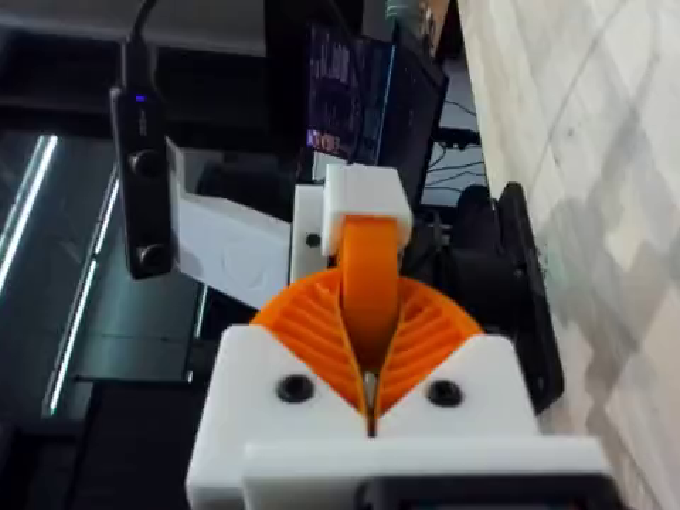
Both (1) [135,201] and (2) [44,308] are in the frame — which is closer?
(1) [135,201]

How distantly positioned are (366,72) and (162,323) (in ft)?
6.583

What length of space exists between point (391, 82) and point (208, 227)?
0.851 meters

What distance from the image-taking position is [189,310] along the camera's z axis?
273.1cm

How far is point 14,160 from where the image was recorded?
2.844 meters

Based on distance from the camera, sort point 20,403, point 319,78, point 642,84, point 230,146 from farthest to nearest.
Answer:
point 230,146, point 20,403, point 319,78, point 642,84

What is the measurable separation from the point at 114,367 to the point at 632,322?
266.2 centimetres

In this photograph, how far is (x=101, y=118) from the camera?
2964 mm

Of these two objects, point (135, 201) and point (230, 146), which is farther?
point (230, 146)

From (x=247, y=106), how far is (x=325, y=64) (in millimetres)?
2212

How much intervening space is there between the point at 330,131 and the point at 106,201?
2.066m

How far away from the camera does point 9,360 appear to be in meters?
2.468

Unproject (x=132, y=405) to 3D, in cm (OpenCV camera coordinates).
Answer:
(-65.5, 47.7, 167.0)

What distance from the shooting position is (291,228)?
305mm

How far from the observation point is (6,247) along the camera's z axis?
8.748 feet

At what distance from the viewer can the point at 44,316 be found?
8.472 ft

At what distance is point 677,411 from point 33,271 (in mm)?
2946

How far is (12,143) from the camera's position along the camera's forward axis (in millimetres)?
2876

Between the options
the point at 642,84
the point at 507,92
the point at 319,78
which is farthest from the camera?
the point at 319,78

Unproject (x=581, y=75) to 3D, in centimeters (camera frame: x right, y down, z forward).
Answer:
(17.6, -13.1, 37.1)

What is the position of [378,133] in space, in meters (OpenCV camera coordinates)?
(0.089, -0.277, 1.177)

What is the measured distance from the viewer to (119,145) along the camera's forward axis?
0.309m

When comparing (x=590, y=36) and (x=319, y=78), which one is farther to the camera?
(x=319, y=78)
